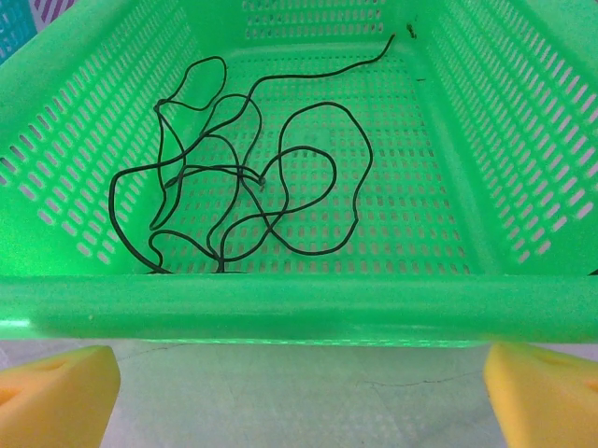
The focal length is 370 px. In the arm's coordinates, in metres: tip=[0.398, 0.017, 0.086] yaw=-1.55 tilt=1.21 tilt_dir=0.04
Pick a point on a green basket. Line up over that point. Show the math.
Green basket: pixel (472, 246)
Going straight down, the gripper lands at: (300, 363)
Offset right in the image: about 0.089 m
Offset up in the image: about 0.086 m
Image right, in the arm's axes = (cos(yaw), sin(yaw)) = (cos(-1.55), sin(-1.55)) = (0.021, -1.000)
Image up, in the arm's axes = (-sin(yaw), cos(yaw)) = (1.000, 0.021)
Move = offset right * image right + offset up * image up = 0.089 * (0.021, -1.000) + 0.086 * (1.000, 0.021) = (0.088, -0.087) m
New position = tip + move = (0.398, 0.017) + (0.088, -0.087) = (0.486, -0.070) m
Distance to move = sqrt(0.088^2 + (-0.087)^2) = 0.124 m
Lined up already (within 0.02 m)? 0.124 >= 0.02, so no
